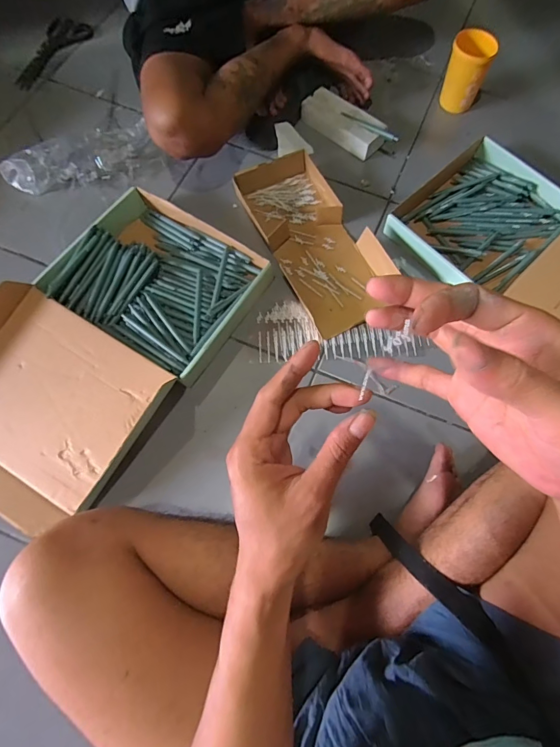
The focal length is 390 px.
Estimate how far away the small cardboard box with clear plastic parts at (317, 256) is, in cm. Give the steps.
Opposite edges: (261, 164), (364, 322)
Real size ≈ 35.6 cm
Size in the image = sqrt((364 - 261)^2 + (322 - 164)^2) = 189 px
Depth = focal length * real size / size in the image = 390 * 35.6 / 189 = 73.5 cm
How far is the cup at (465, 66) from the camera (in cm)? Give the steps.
Opposite edges: (484, 29), (445, 111)
Real size ≈ 19.6 cm
Size in the image = sqrt((484 - 445)^2 + (111 - 29)^2) = 91 px
Depth = focal length * real size / size in the image = 390 * 19.6 / 91 = 84.0 cm
